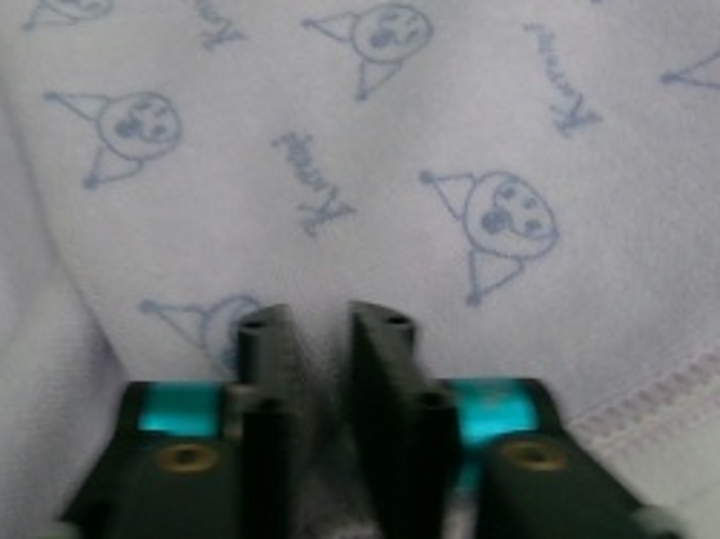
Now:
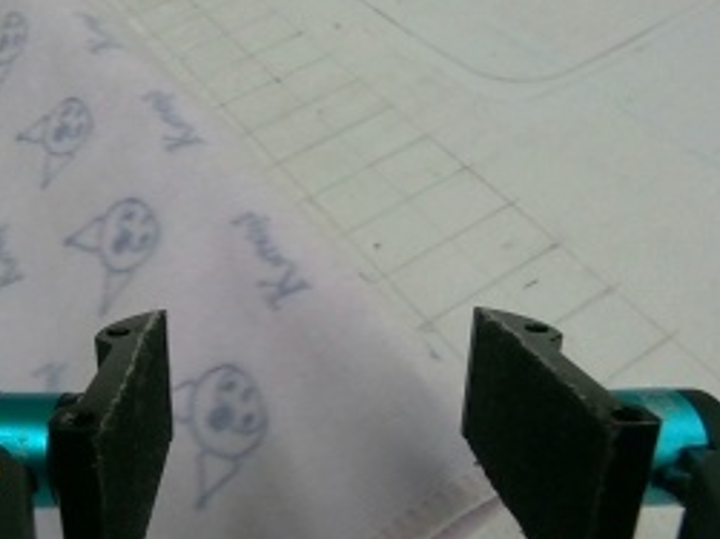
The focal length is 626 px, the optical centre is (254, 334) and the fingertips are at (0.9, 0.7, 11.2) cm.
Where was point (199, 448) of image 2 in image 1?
[470, 247]
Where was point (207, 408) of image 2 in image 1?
[482, 211]
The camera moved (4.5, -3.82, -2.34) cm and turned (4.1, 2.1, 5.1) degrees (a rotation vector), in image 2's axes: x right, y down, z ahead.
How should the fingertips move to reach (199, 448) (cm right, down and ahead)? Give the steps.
In image 1: (470, 247)
Lens distortion: small
Without the rotation = (470, 247) rotated by (-4.1, -2.1, -5.1) degrees = (437, 276)
Shift in x = 437 - 199 = 238 px
Pixels from centre = 437 - 254 = 183 px
Depth = (focal length * move right - pixels from centre * move ahead) / shift = (626 * 4.5 - 183 * (-2.34)) / 238 = (2817 - (-428.22)) / 238 = 3245.22 / 238 = 13.6 cm
Right of the camera = (x - centre x) * depth / focal length = (199 - 254) * 13.6 / 626 = -1.2 cm
Down from the camera = (y - centre y) * depth / focal length = (448 - 334) * 13.6 / 626 = 2.5 cm
Offset = (right, down, depth) - fingertips = (-1.2, 2.5, 13.6) - (0.9, 0.7, 11.2) = (-2.1, 1.8, 2.4) cm
Between the fingers? no
